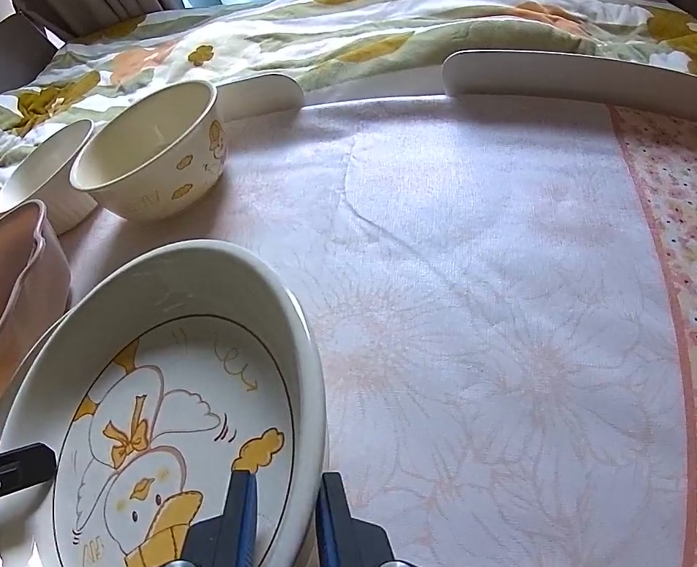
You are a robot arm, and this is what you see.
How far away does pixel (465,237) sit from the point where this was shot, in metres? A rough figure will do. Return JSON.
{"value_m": 0.22}
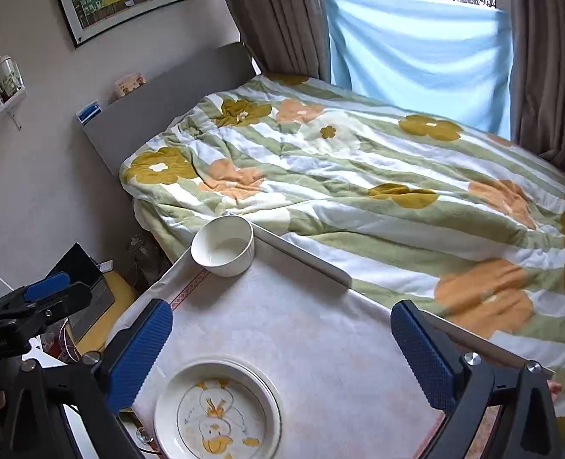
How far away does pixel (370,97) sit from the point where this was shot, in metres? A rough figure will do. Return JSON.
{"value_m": 1.32}
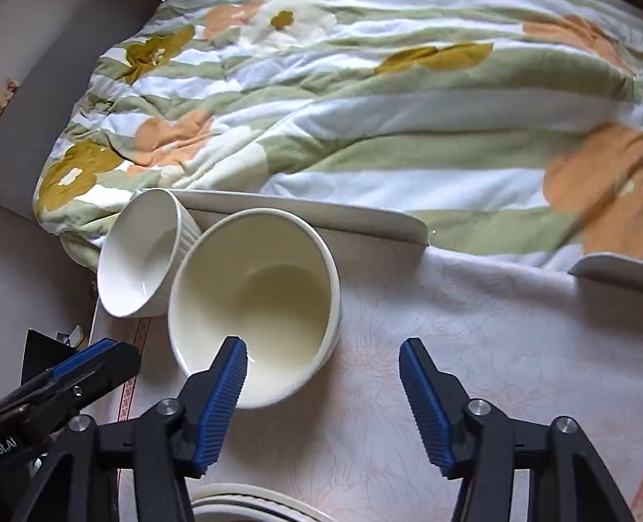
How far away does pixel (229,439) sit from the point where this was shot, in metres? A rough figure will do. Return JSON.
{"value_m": 0.20}
